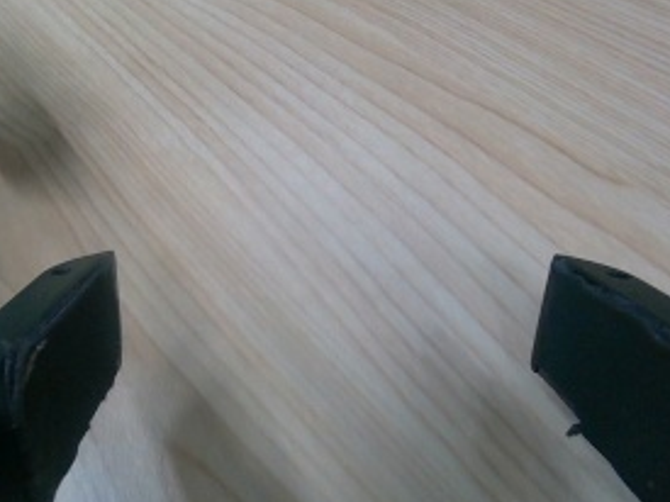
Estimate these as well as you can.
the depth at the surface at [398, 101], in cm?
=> 16.4 cm
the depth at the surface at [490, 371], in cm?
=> 11.8 cm
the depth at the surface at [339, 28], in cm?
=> 18.4 cm
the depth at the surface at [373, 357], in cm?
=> 11.9 cm
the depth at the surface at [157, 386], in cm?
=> 11.4 cm
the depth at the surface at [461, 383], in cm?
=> 11.6 cm
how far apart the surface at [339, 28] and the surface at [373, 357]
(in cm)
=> 11.9 cm
